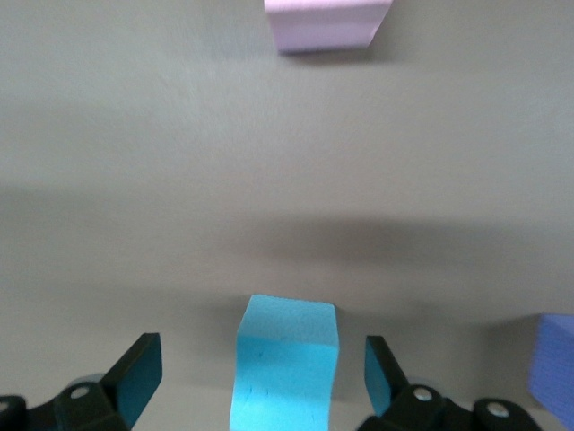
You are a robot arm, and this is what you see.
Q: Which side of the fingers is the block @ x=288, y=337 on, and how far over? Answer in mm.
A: Right by 11 mm
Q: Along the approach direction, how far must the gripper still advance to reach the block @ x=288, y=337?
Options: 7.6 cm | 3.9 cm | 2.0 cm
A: 3.9 cm
